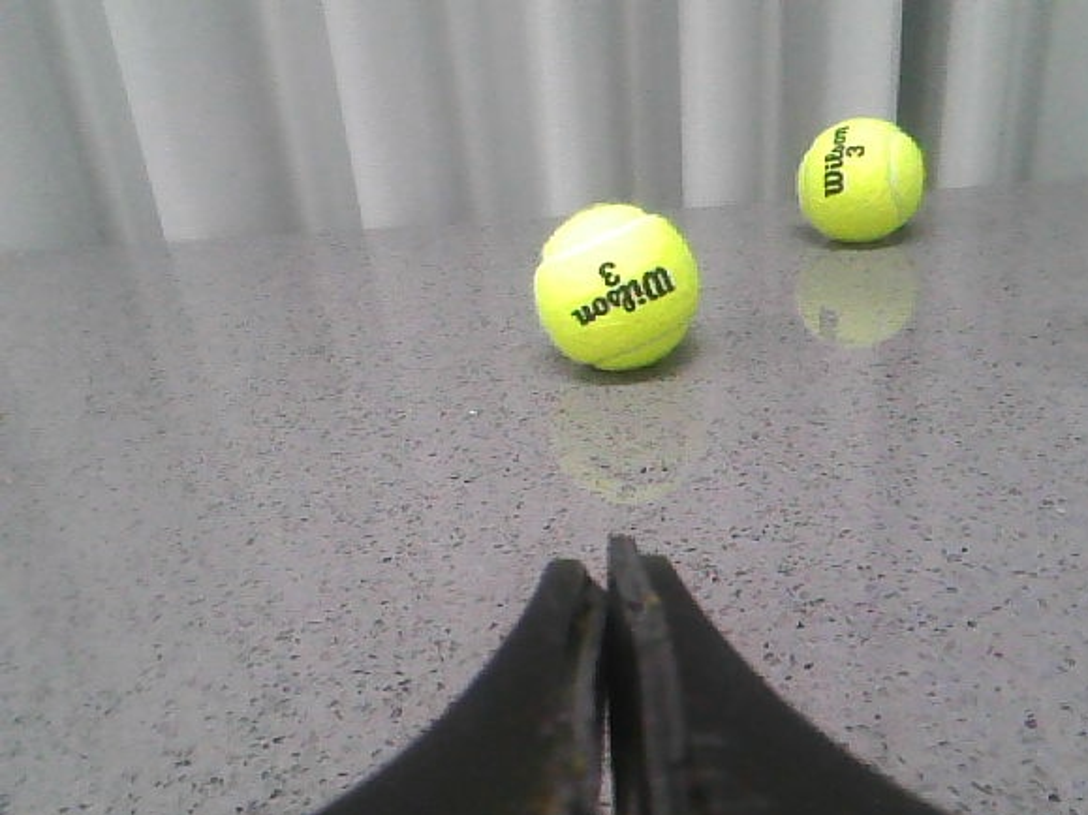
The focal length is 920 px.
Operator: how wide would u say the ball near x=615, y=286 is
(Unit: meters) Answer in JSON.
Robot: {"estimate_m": 0.067}
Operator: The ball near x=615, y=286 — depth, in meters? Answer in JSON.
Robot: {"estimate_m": 0.358}
